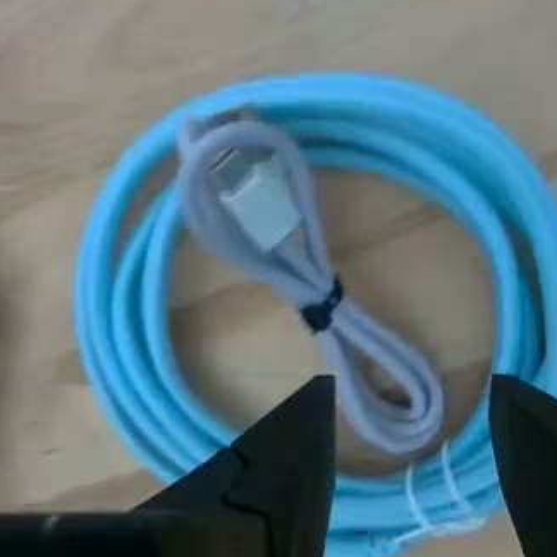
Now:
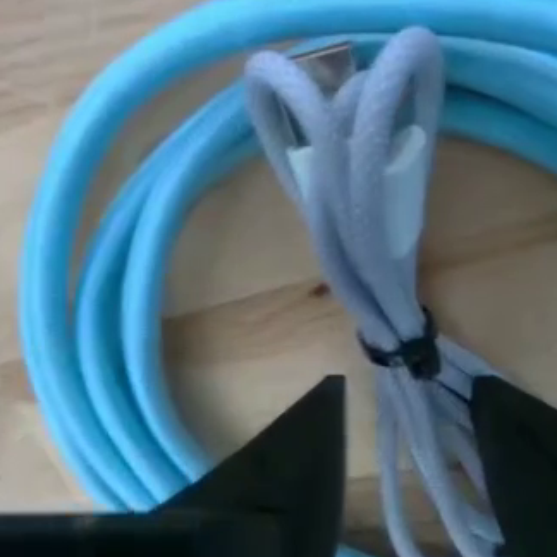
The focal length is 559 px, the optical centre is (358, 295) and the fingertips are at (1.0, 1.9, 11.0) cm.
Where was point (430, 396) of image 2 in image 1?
[337, 334]
